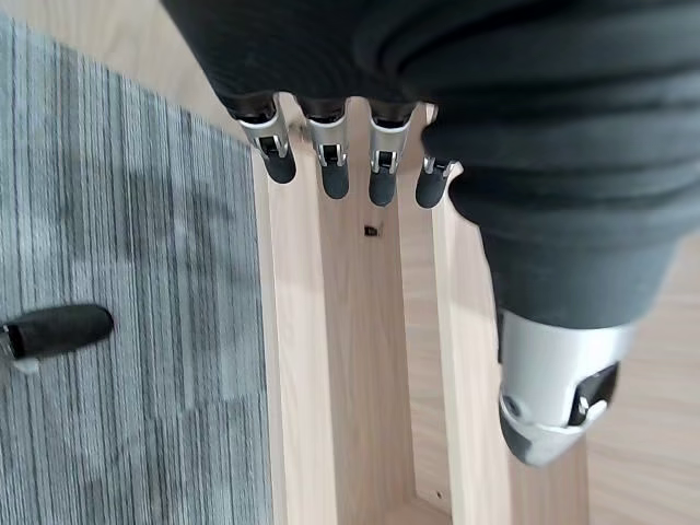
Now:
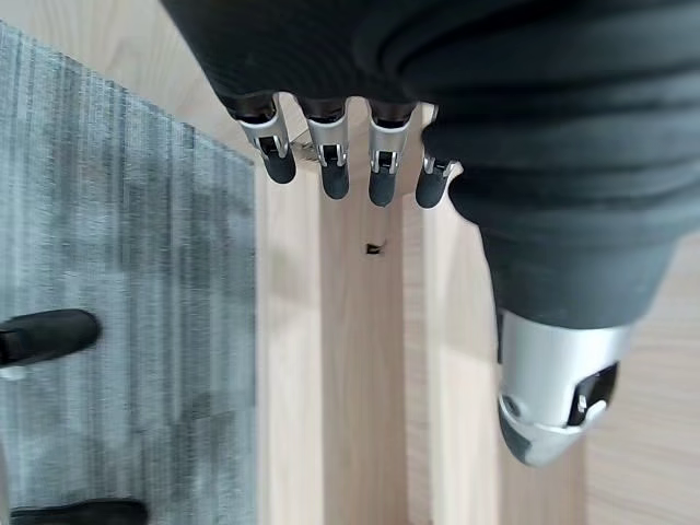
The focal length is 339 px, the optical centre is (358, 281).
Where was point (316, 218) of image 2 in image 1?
[315, 203]
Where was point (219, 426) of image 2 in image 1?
[230, 410]
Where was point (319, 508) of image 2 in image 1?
[333, 485]
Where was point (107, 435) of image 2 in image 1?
[123, 424]
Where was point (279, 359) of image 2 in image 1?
[287, 342]
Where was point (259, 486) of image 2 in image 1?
[274, 466]
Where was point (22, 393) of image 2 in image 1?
[36, 385]
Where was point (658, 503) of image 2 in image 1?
[656, 451]
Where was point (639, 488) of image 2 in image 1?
[637, 438]
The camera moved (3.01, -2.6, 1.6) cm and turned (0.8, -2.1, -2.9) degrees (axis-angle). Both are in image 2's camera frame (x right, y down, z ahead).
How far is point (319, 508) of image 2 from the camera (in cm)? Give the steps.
In image 1: (333, 485)
Lens distortion: small
Corrected for the turn = (333, 485) rotated by (-0.8, 2.1, 2.9) degrees = (335, 490)
Disparity in y = 490 − 508 = -18 px
Pixels from centre = 490 − 281 = 209 px
Depth = (focal length × move down − pixels from centre × move ahead) ÷ disparity = (339 × (-2.6) − 209 × 1.6) ÷ (-18) = (-881.4 − 334.4) ÷ (-18) = -1215.8 ÷ (-18) = 67.5 cm
